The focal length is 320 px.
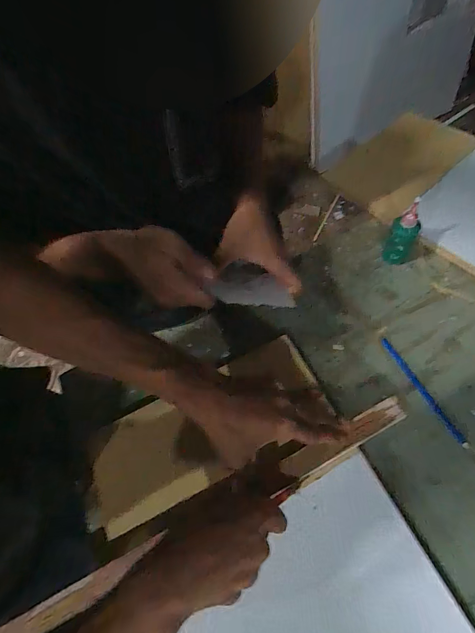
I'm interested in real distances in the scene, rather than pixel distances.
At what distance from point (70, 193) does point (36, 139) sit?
58 mm

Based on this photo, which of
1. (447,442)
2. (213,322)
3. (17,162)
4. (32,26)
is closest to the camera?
(32,26)

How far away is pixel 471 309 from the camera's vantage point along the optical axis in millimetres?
459

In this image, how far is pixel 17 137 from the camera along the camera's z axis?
0.278 metres

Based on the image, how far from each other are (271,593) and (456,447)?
0.877 feet

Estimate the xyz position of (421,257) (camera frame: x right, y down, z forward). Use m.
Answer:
(0.306, -0.098, 0.508)

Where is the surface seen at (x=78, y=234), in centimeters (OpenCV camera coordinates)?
(-17.3, -9.1, 36.4)

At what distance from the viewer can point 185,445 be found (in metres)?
0.422

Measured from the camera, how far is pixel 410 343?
45.2 cm

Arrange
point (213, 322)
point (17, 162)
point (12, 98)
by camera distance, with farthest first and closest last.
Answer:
point (213, 322) > point (17, 162) > point (12, 98)

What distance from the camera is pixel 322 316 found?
49.4 centimetres

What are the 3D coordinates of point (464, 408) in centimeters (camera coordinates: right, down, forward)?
(29.6, 11.9, 40.0)

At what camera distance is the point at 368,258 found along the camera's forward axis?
52.2 cm

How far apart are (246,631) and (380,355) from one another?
34.7 cm

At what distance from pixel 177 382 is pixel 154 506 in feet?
0.623

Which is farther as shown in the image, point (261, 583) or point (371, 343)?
point (371, 343)

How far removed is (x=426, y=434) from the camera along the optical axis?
39.4 centimetres

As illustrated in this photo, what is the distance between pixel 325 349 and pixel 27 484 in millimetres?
424

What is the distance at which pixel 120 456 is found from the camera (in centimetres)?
42.4

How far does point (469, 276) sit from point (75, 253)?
557mm

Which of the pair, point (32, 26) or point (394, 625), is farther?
point (394, 625)

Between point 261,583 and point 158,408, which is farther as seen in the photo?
point 158,408

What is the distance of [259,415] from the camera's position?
323 mm
